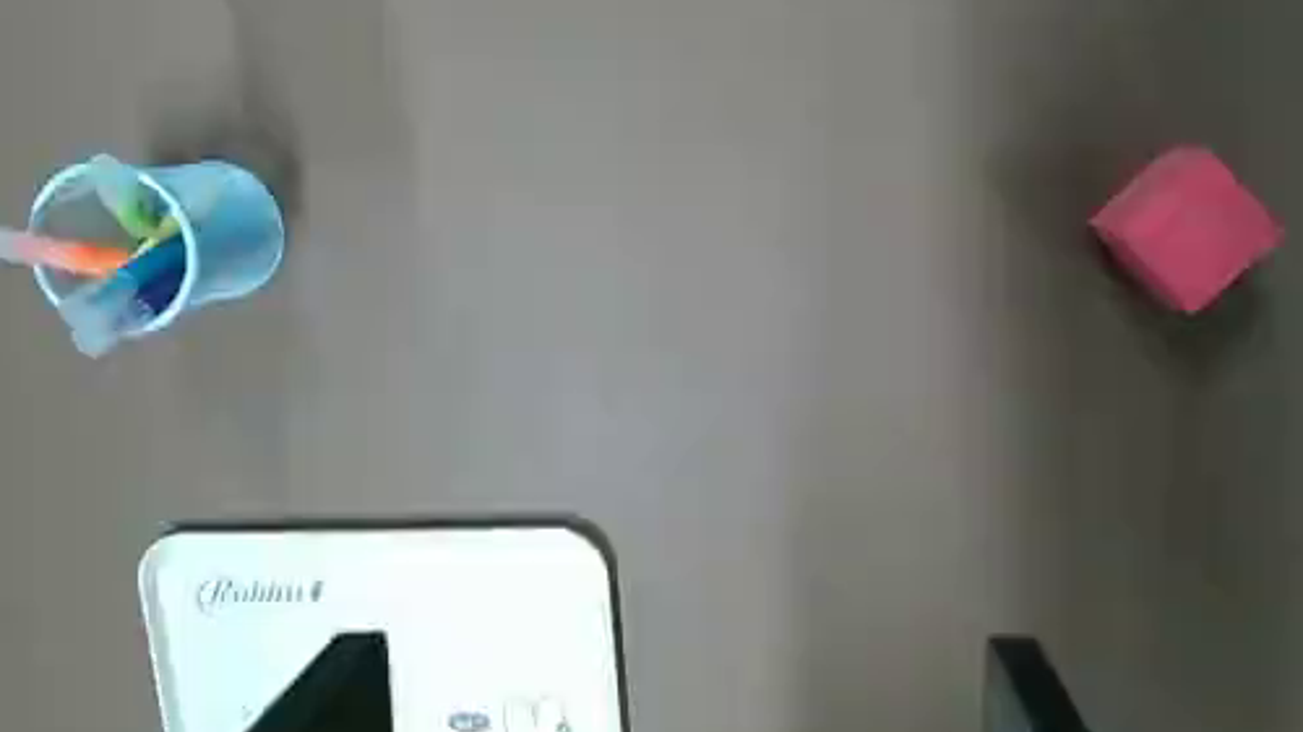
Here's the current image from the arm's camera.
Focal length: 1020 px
A gripper closing on the red foam block at [1184, 227] needs an opening of about 0.071 meters.
Along the camera's viewing axis, the red foam block at [1184, 227] is 0.517 meters out.
